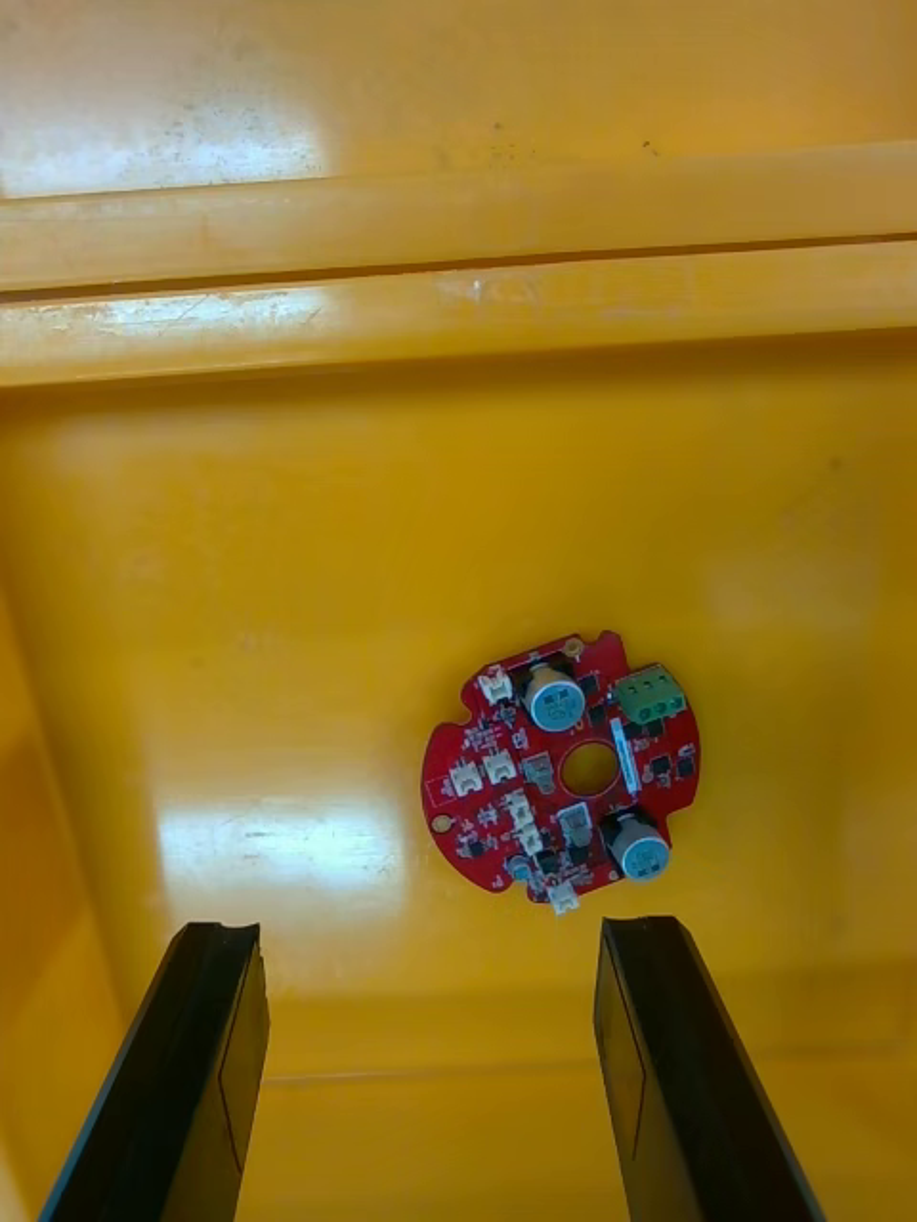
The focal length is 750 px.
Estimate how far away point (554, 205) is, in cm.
13.4
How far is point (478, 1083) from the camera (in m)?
0.290
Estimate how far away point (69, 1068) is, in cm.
25.1
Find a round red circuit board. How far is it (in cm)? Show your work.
Pixel: (501, 795)
Endpoints: (430, 826), (695, 720)
Span in pixels = sqrt((695 - 430)^2 + (826 - 720)^2) = 285 px
Real span ≈ 8.9 cm
Depth = focal length * real span / span in pixels = 750 * 8.9 / 285 = 23.4 cm
